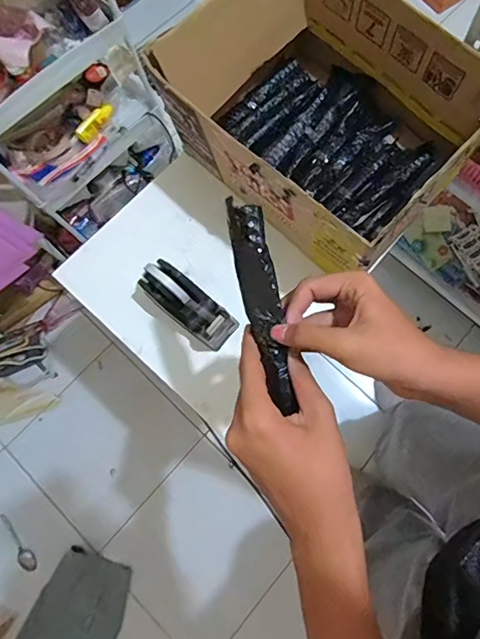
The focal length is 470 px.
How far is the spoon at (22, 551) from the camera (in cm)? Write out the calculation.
Edges: (3, 514), (32, 572)
True size across the view ≈ 17.5 cm
Size in the image = √((32 - 3)² + (572 - 514)²) = 65 px
Distance = focal length · true size / size in the image = 470 · 17.5 / 65 = 126.5 cm
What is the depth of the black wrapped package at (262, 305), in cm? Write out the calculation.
Edges: (241, 205), (286, 416)
True size across the view ≈ 18.1 cm
Size in the image = √((286 - 241)² + (416 - 205)²) = 216 px
Distance = focal length · true size / size in the image = 470 · 18.1 / 216 = 39.4 cm
